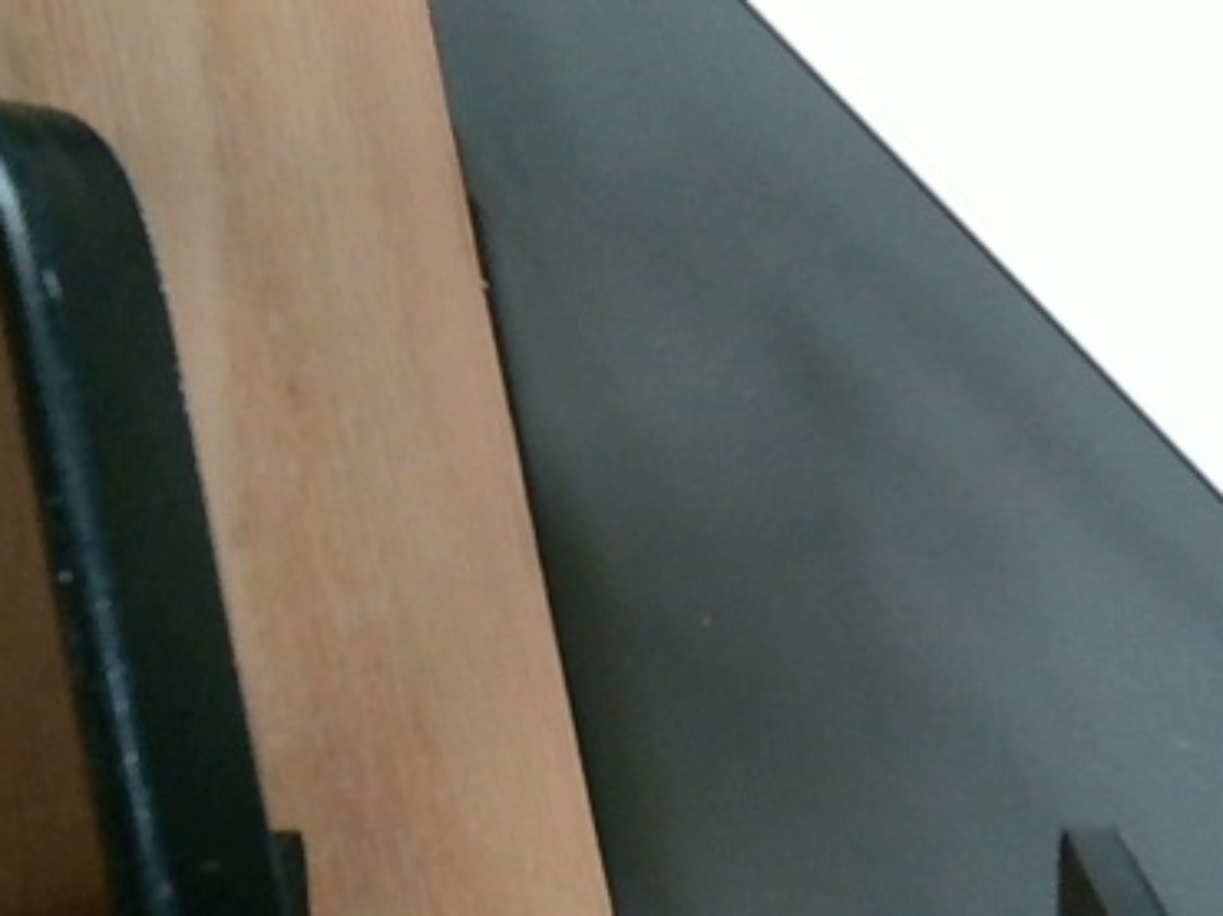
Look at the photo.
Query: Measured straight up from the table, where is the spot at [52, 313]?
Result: Approx. 27.3 cm
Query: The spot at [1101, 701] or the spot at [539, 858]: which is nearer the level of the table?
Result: The spot at [1101, 701]
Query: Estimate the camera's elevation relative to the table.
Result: Approx. 34.8 cm
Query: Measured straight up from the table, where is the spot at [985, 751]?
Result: Approx. 0.0 cm
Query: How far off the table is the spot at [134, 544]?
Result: Approx. 27.2 cm
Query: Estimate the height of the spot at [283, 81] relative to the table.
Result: Approx. 18.1 cm
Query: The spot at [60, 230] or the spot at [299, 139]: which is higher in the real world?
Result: The spot at [60, 230]
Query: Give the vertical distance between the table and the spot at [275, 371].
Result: Approx. 19.9 cm
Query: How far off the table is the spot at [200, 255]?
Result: Approx. 20.8 cm
